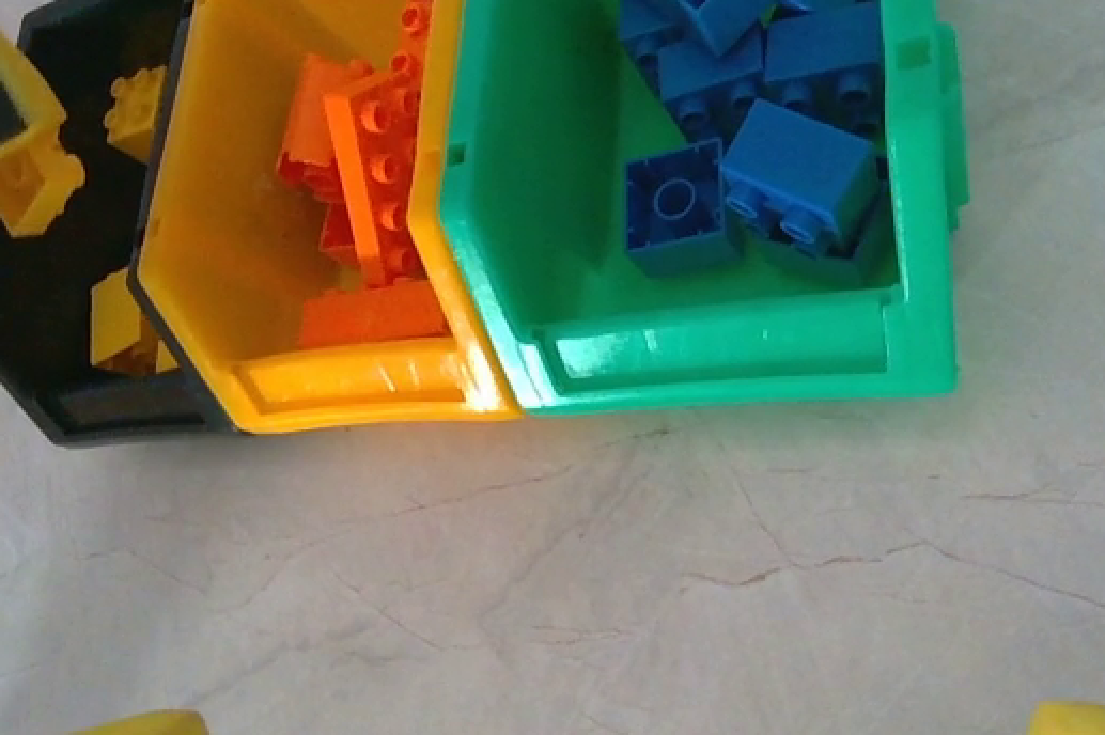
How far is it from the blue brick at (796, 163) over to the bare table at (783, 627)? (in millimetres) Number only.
122

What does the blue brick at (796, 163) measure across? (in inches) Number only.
1.5

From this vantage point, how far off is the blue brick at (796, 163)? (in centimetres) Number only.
19.7

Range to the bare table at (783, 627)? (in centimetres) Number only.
23.2

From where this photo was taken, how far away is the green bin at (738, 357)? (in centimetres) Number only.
21.6

